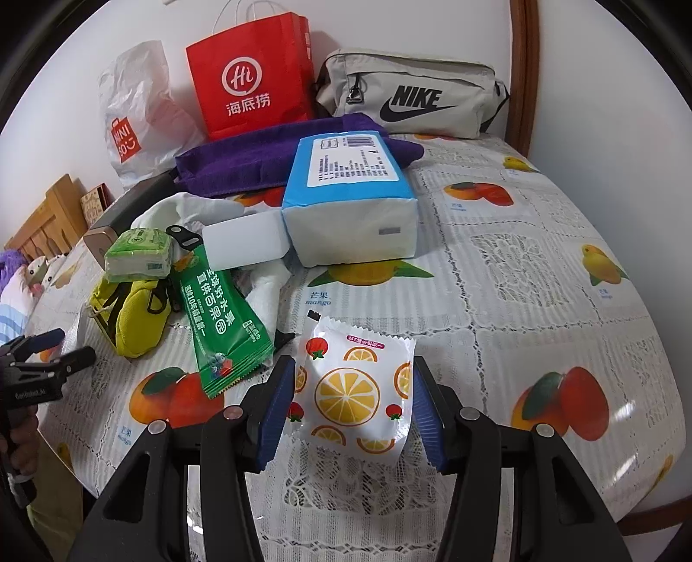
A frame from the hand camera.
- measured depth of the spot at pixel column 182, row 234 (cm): 20.9
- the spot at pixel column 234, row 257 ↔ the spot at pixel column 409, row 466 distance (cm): 15.1
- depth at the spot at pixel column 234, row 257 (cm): 15.0
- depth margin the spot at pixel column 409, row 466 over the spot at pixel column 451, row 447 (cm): 4.2
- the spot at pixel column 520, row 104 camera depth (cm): 42.7
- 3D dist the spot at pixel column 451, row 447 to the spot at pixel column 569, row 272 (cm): 21.2
